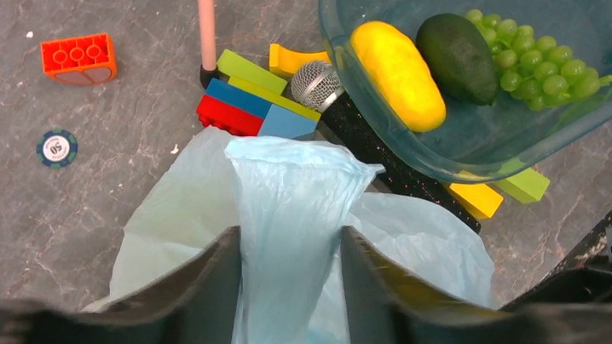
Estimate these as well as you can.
For the poker chip, the width is 4 cm.
The green fruit appears at a camera distance of 34 cm.
The depth of the poker chip is 37 cm.
